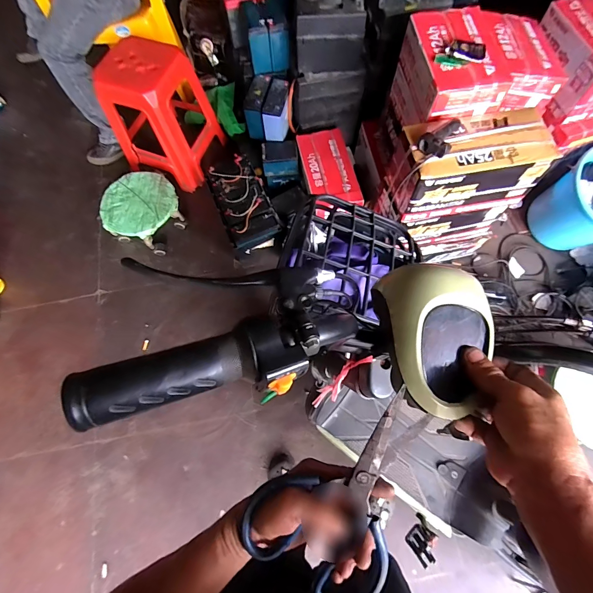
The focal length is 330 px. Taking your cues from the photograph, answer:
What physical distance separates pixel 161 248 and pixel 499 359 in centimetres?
137.7

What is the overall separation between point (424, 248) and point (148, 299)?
1.161 metres

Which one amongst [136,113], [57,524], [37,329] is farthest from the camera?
[136,113]

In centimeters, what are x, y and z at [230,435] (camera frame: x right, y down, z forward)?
(-23.4, 49.3, 117.2)

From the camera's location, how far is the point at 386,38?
115.7 centimetres

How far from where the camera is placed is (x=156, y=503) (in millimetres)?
1088

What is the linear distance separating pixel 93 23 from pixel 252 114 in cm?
70.5

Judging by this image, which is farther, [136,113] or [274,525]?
[136,113]

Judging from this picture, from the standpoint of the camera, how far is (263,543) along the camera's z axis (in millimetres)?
334

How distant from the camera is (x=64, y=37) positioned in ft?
4.120

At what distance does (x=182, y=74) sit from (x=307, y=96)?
1.607ft

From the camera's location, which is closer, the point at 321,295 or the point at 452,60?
the point at 321,295

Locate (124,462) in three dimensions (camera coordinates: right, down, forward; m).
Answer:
(-0.604, 0.583, 1.167)

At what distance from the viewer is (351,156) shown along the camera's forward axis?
5.064 feet

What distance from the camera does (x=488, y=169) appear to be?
0.883 m

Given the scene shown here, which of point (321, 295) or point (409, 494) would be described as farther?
point (409, 494)

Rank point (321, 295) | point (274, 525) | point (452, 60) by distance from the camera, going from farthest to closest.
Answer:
point (452, 60)
point (274, 525)
point (321, 295)

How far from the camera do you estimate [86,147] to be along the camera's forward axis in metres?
1.627

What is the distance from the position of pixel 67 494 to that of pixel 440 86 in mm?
1716

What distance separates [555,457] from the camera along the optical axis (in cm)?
23.1

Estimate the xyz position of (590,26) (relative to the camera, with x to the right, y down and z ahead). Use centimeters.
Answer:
(85.5, -78.4, 96.3)

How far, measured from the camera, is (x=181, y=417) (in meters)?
1.243

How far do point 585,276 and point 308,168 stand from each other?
3.925 feet
